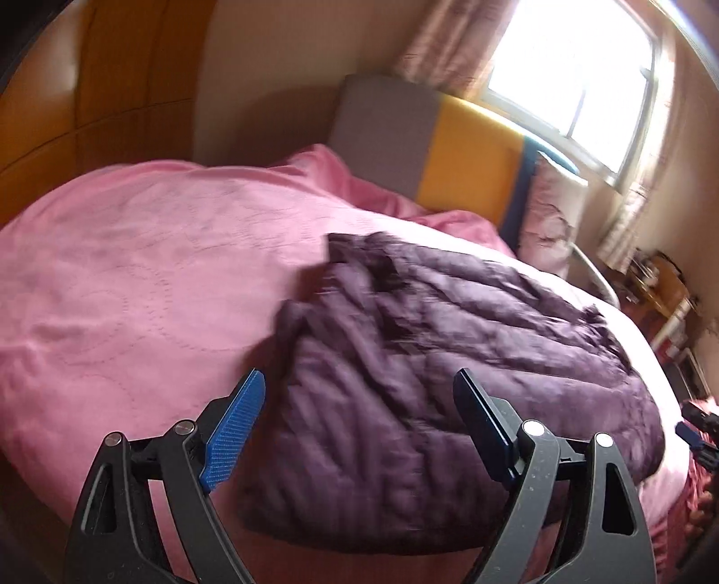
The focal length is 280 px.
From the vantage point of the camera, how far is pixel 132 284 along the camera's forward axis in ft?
0.740

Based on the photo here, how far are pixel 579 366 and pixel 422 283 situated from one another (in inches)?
6.18

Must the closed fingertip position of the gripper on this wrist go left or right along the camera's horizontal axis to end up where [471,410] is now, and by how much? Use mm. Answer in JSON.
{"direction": "right", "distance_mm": 42}

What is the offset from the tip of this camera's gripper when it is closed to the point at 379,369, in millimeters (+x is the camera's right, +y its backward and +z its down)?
(12, -23, 6)

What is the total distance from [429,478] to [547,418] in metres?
0.080

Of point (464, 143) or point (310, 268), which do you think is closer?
point (310, 268)

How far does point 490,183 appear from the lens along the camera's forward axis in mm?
945

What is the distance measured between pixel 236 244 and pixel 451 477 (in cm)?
32.8

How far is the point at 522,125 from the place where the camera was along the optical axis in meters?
1.016

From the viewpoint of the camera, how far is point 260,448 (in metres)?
0.156

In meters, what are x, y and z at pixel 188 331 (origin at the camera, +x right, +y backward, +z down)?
(-0.151, -0.209, 0.029)

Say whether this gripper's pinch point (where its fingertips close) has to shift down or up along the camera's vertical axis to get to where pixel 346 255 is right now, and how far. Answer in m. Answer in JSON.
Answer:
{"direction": "up", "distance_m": 0.076}

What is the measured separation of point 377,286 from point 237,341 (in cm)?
12.7

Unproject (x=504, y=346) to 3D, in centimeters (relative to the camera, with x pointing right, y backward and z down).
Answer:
(10.3, -17.5, 3.4)

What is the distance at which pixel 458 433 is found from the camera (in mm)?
133

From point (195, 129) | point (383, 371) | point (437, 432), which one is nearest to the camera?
point (437, 432)

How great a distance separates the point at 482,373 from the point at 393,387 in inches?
2.26

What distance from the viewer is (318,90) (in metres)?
0.983

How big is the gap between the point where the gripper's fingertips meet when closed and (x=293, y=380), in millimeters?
40

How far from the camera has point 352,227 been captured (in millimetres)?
413

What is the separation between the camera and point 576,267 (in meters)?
1.099

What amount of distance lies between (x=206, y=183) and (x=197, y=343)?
14.76 inches

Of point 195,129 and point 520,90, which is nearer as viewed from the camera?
point 520,90

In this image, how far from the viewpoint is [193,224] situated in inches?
12.96

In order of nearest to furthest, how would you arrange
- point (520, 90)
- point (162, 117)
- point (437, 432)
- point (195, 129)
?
point (437, 432) → point (162, 117) → point (520, 90) → point (195, 129)

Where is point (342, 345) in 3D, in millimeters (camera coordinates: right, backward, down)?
(-11, -165, 28)

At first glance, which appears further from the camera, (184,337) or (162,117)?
(162,117)
